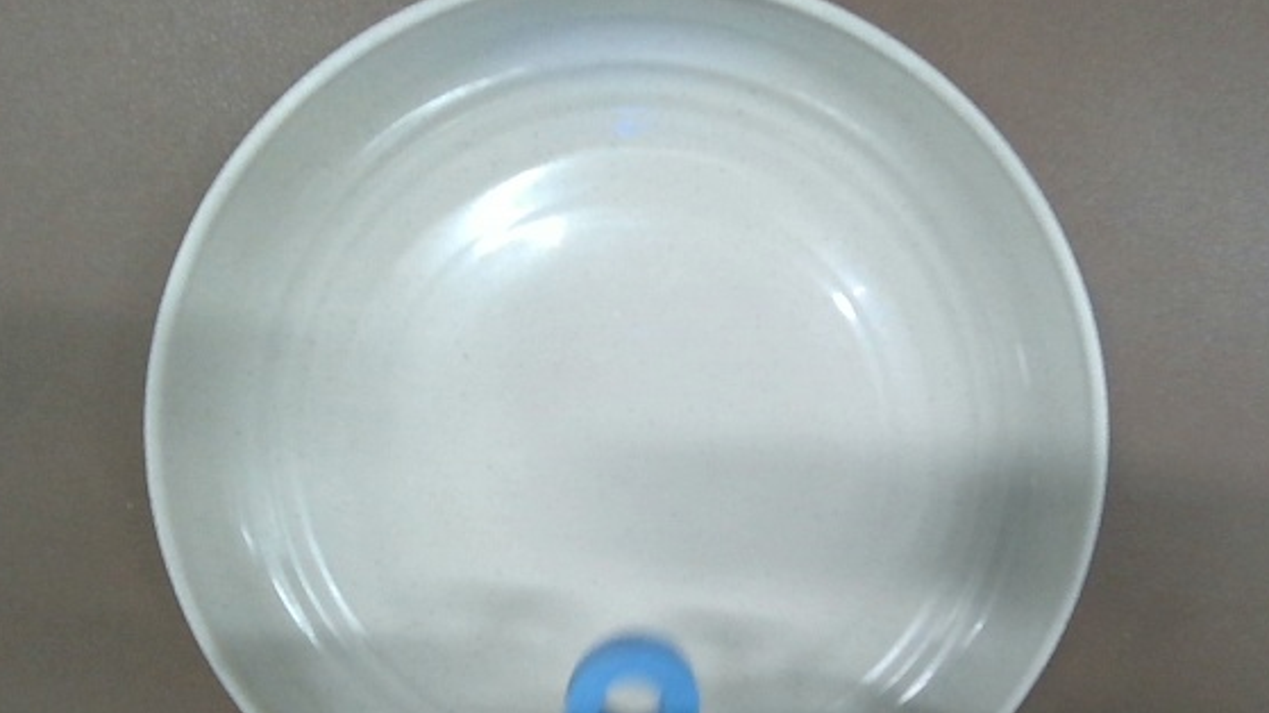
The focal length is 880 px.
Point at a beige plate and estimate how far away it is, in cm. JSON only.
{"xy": [412, 368], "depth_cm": 19.6}
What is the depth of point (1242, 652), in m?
0.219
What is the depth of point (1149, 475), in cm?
21.0
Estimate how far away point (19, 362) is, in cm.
19.8
